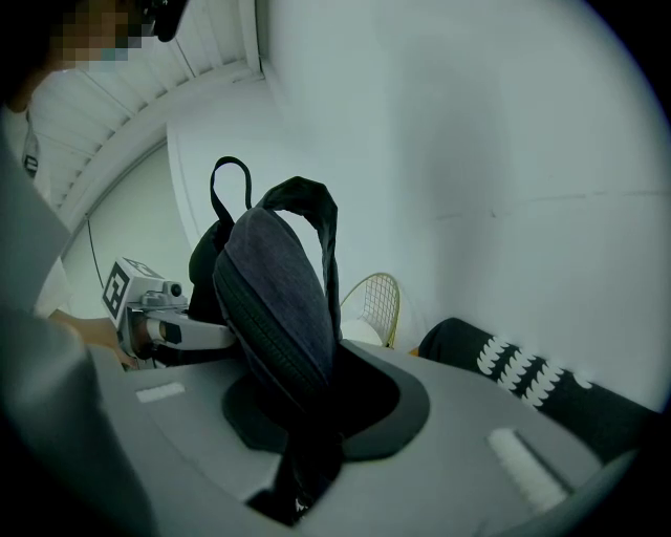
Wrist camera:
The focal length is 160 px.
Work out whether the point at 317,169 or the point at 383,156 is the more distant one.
point at 317,169
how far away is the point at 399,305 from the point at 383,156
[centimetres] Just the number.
56.2
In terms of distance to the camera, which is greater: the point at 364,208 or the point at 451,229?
point at 364,208
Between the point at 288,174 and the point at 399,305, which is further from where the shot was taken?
point at 288,174
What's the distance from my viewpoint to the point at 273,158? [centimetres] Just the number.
101.8
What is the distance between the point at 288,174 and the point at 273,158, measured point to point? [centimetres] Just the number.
19.1
